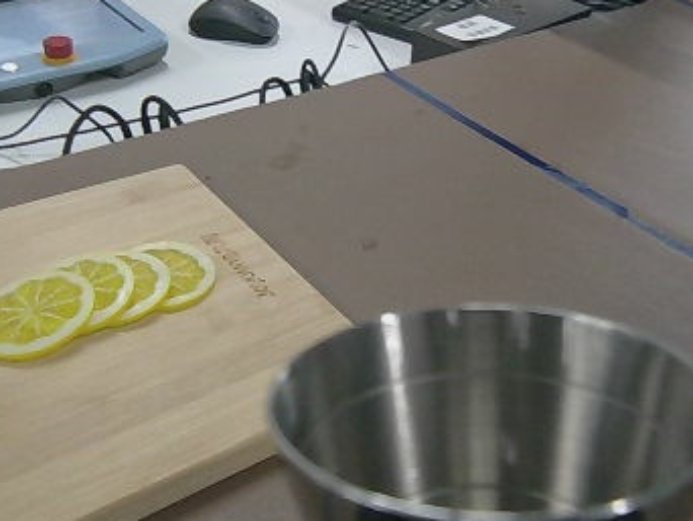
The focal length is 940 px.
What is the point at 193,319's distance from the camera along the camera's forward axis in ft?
1.612

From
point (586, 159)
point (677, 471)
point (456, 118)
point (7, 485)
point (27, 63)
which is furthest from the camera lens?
point (27, 63)

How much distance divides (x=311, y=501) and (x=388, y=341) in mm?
46

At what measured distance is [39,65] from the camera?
0.940 m

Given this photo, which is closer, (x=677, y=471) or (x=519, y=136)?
(x=677, y=471)

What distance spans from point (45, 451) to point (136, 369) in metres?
0.059

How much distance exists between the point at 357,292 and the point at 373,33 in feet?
2.174

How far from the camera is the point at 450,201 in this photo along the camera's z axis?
0.634 m

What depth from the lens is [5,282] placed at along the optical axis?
0.509 metres

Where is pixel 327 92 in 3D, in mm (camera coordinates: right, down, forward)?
(-16, -137, 763)

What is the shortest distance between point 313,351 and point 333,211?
0.418 metres

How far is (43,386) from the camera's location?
44.8 cm

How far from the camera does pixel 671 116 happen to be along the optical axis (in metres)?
0.764

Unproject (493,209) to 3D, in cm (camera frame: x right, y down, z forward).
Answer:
(9.9, -3.4, 62.7)

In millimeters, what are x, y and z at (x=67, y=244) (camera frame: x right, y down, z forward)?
(-156, -10, 540)

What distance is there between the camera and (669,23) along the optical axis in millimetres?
944

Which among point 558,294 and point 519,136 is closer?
point 558,294

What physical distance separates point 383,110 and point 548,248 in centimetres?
20.9

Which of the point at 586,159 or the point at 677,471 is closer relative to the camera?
the point at 677,471

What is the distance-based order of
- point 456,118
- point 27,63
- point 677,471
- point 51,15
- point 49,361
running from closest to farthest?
point 677,471 → point 49,361 → point 456,118 → point 27,63 → point 51,15

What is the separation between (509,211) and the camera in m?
0.628

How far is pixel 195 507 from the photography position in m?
0.417

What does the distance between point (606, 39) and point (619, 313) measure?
44.3 centimetres
